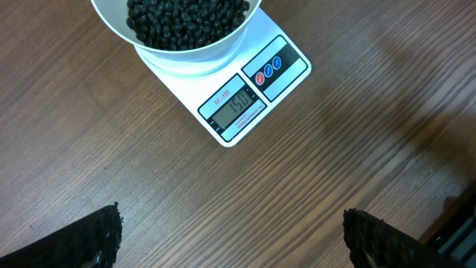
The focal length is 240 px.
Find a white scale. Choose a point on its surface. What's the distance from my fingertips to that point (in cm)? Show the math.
Where the fingertips would meet: pixel (236, 220), depth ≈ 9.5 cm
White scale: pixel (230, 88), depth ≈ 29.2 cm
Forward = object depth - fingertip depth = 29.2 - 9.5 = 19.7 cm
Right of the fingertips ≈ -0.9 cm
Down from the fingertips ≈ -9.0 cm
Total distance = sqrt(forward^2 + right^2 + down^2) = sqrt(19.7^2 + (-0.9)^2 + (-9.0)^2) = 21.7 cm
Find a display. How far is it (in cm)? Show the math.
Position in the image: (240, 101)
Edge pixels: (217, 124), (248, 94)
Size in pixels = sqrt((248 - 217)^2 + (124 - 94)^2) = 43 px
Physical size ≈ 5.2 cm
Distance from the camera = focal length * physical size / size in pixels = 240 * 5.2 / 43 = 29.0 cm
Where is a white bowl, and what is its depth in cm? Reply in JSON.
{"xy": [111, 17], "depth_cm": 22.6}
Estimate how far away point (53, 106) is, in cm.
30.8
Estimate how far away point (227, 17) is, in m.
0.261
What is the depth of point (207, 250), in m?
0.300
